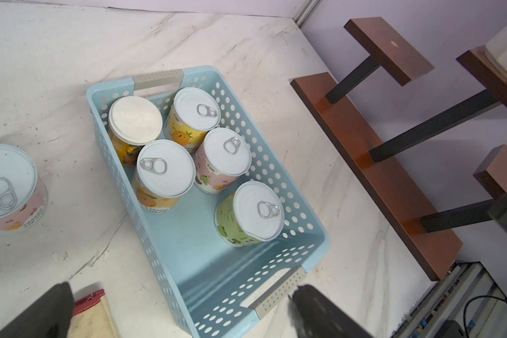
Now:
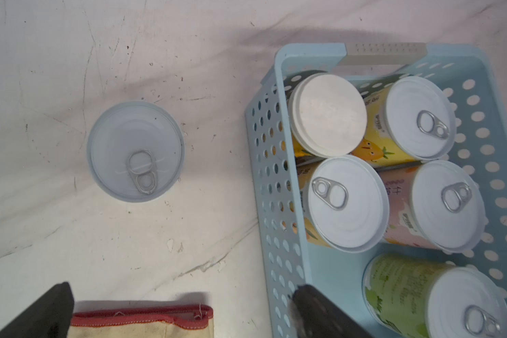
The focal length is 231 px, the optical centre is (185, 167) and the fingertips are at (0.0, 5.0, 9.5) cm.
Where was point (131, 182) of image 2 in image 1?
out of view
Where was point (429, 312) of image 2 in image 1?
[237, 215]
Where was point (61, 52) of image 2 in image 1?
out of view
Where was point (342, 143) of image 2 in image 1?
[149, 132]
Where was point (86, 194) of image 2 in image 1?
out of view
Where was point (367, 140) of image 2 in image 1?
[177, 131]
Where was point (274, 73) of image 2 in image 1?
[88, 102]
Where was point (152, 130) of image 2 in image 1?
[3, 163]
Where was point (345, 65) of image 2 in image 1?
[139, 89]
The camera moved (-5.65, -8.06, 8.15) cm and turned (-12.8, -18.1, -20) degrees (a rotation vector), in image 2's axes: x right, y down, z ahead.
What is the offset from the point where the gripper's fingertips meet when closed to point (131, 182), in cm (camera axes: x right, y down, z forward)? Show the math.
Same point in image 1: out of view, so can't triangulate
Depth by eye ≈ 17.4 cm
Right of the camera = (x − centre x) × depth / focal length = (131 − 185) × 17.4 / 231 = -4.1 cm
Down from the camera = (y − centre y) × depth / focal length = (182 − 167) × 17.4 / 231 = 1.1 cm
Offset = (right, down, depth) − fingertips = (-4.1, 1.1, 17.4) − (0.0, 5.0, 9.5) = (-4.1, -3.9, 7.9) cm
Is that point where the fingertips would close? no
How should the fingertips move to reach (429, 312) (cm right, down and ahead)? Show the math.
Same point in image 1: (237, 215)
Lens distortion: small
Without the rotation = (237, 215) rotated by (12.8, 18.1, 20) degrees = (305, 195)
Shift in x = 305 − 429 = -124 px
Pixels from centre = 305 − 185 = 120 px
Depth = (focal length × move right − pixels from centre × move ahead) / shift = (231 × (-5.65) − 120 × 8.15) / (-124) = (-1305.15 − 978) / (-124) = -2283.15 / (-124) = 18.4 cm
Right of the camera ≈ 19.6 cm
Down from the camera ≈ 10.8 cm
Offset = (right, down, depth) − fingertips = (19.6, 10.8, 18.4) − (0.0, 5.0, 9.5) = (19.6, 5.8, 8.9) cm
Is that point where the fingertips would close? no
